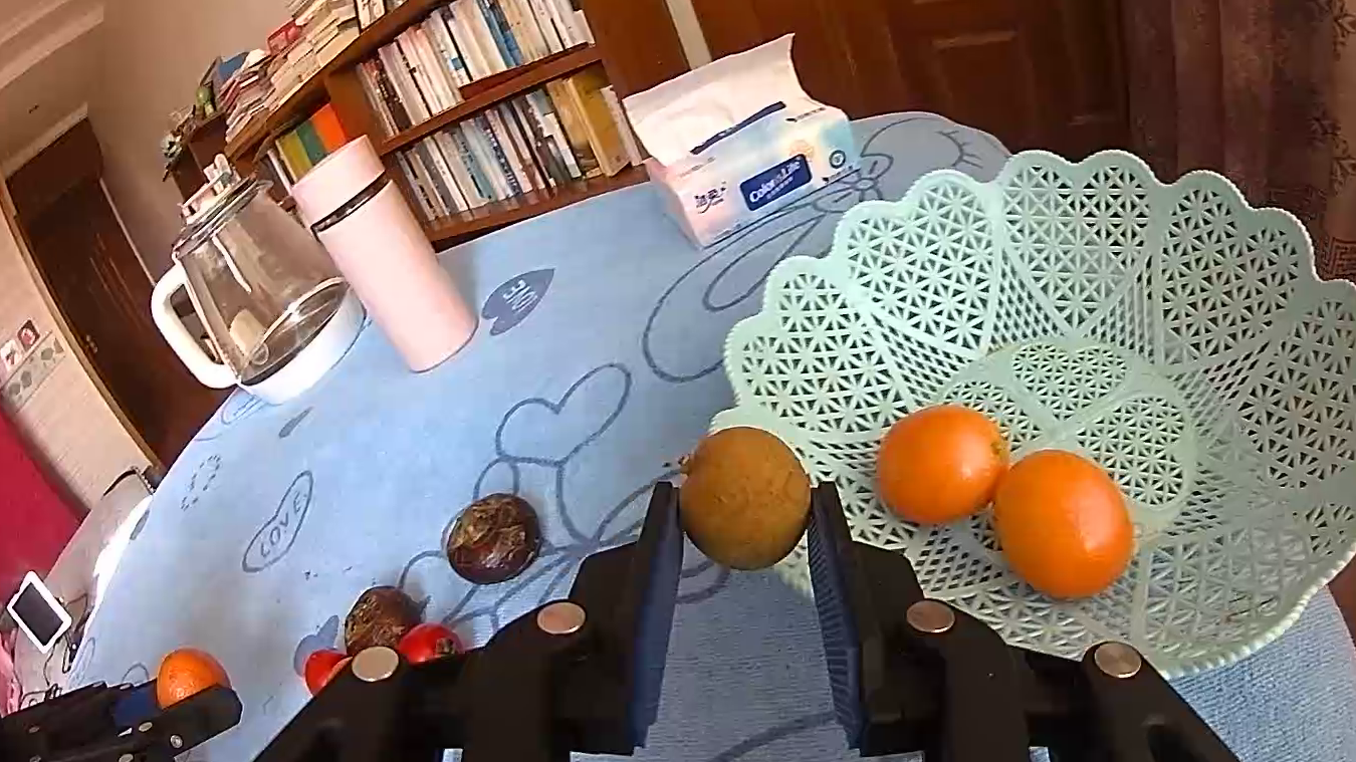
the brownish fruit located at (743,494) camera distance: 109 millimetres
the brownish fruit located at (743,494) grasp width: 24 millimetres
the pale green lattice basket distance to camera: 212 millimetres
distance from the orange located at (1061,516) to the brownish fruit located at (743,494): 91 millimetres
